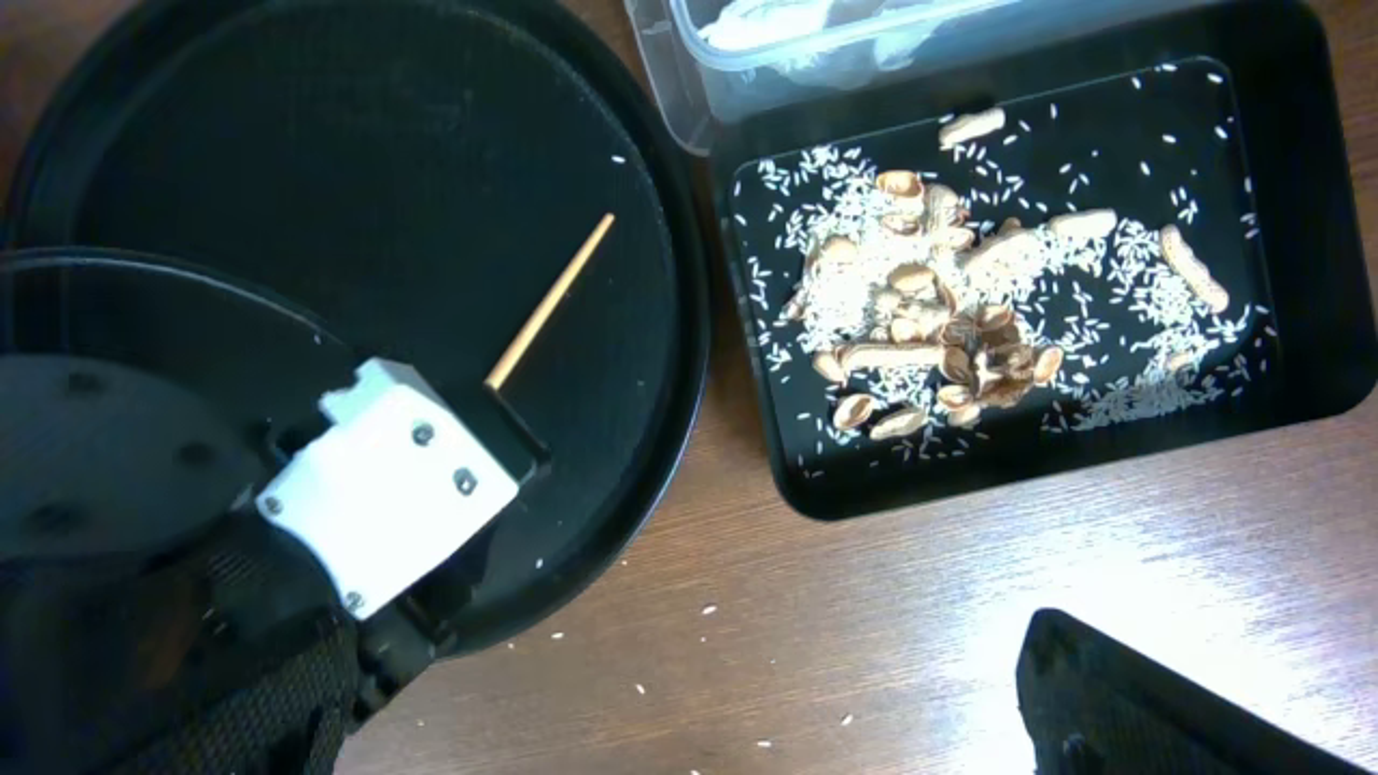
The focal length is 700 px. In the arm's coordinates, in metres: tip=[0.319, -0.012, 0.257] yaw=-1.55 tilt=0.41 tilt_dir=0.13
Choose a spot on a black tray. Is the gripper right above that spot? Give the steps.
Black tray: at (1256, 89)
Spot straight below the gripper: (708, 444)
Gap right in the image ≈ 0.259 m
Gap up in the image ≈ 0.175 m
Image right, in the arm's axes = (cos(yaw), sin(yaw)) = (cos(-1.55), sin(-1.55)) = (0.021, -1.000)
Image up, in the arm's axes = (-sin(yaw), cos(yaw)) = (1.000, 0.021)
Move = gap right × image right + gap up × image up = 0.259 × (0.021, -1.000) + 0.175 × (1.000, 0.021) = (0.180, -0.255) m
New position = tip + move = (0.319, -0.012) + (0.180, -0.255) = (0.499, -0.267) m
Length of the move = √(0.180² + (-0.255)²) = 0.312 m
Lined up (within 0.02 m)? 0.312 ≥ 0.02, so no
